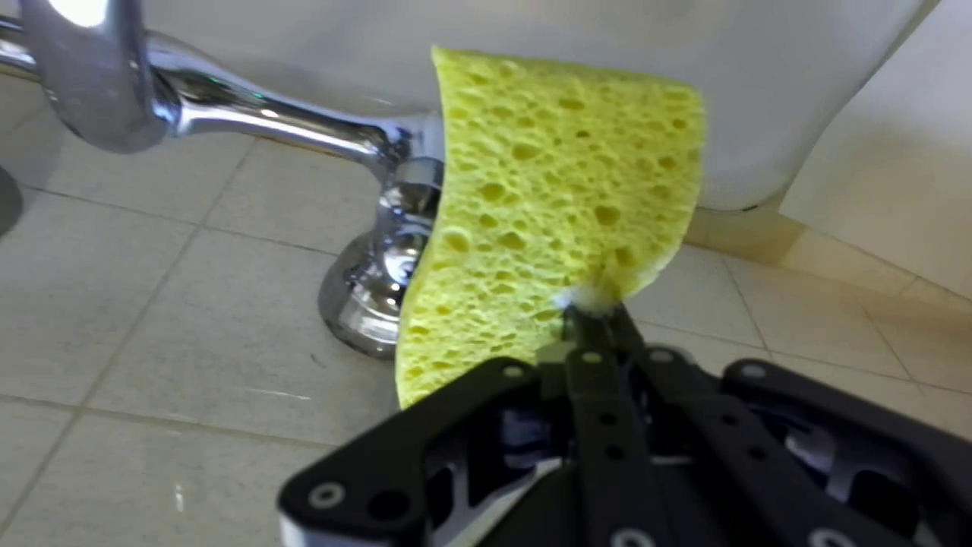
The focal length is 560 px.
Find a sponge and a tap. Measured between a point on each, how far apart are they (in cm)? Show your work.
Sponge: at (547, 190), depth ~ 13.6 cm
Tap: at (370, 293), depth ~ 25.2 cm
Offset in the image plane ~ 7.4 cm
Depth offset = 25.2 - 13.6 = 11.6 cm
Straight-line distance = sqrt(offset in the image plane**2 + depth offset**2) = sqrt(7.4**2 + 11.6**2) = 13.8 cm
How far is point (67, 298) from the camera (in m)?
0.230
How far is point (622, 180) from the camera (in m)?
0.137
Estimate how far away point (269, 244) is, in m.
0.286
